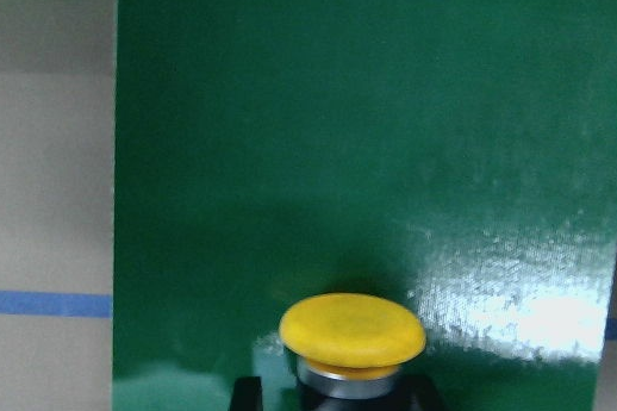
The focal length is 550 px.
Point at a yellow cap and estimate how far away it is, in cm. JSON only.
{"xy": [361, 335], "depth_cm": 14.5}
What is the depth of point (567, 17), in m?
0.153
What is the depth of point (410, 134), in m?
0.153
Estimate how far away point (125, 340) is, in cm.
15.6
